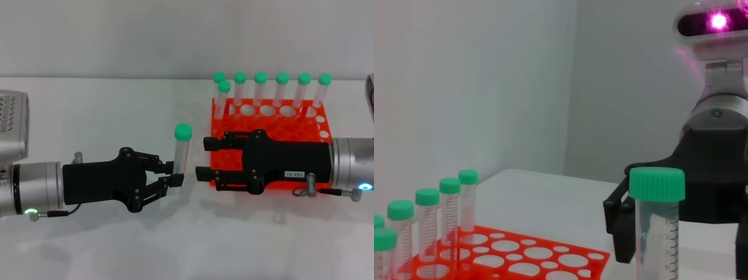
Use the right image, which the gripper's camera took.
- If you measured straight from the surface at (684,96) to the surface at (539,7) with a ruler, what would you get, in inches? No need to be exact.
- Approximately 19 inches.
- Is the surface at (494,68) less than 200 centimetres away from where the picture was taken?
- yes
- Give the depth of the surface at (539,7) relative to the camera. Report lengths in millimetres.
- Estimated at 921 millimetres.
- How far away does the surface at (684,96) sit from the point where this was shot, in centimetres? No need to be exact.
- The surface at (684,96) sits about 116 centimetres away.
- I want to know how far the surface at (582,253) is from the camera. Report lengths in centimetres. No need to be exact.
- Depth: 42 centimetres.
